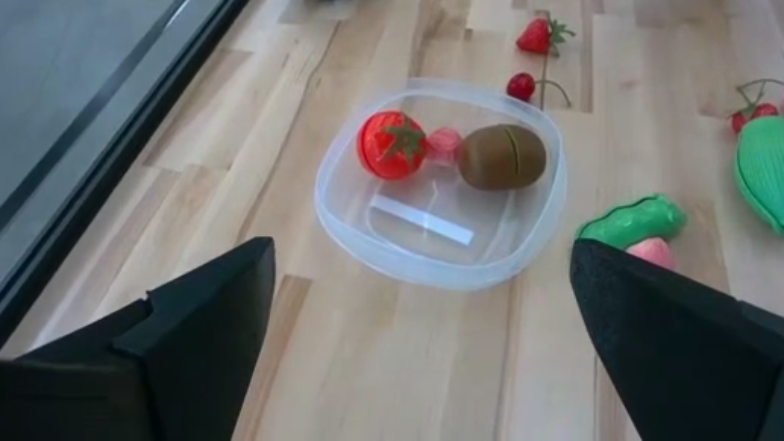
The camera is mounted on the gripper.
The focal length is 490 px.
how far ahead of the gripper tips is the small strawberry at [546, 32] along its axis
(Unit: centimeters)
About 40.8cm.
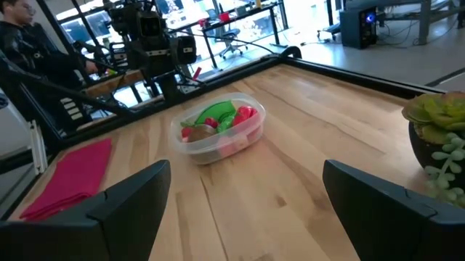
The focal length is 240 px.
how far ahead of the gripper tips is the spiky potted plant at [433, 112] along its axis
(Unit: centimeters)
About 12.1cm.
